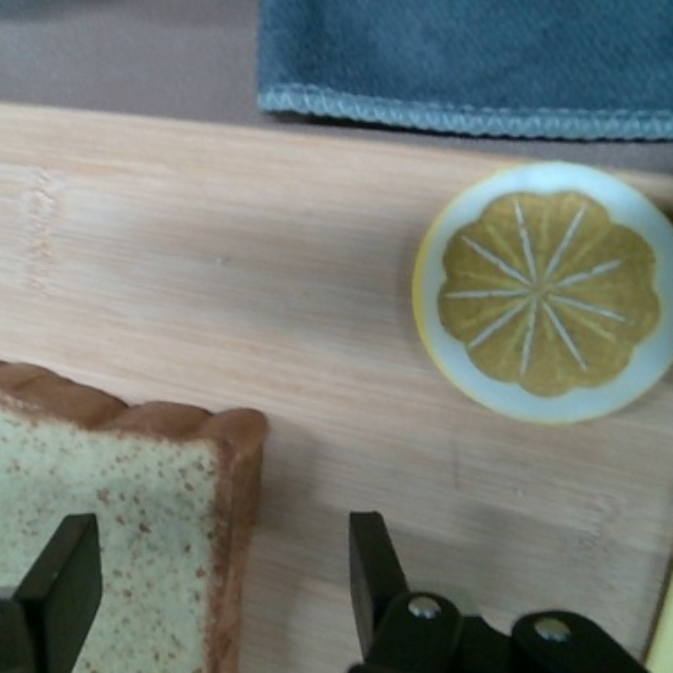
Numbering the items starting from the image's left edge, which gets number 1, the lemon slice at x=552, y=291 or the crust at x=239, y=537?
the crust
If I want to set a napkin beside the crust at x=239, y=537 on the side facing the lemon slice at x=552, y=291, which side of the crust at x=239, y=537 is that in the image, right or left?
right
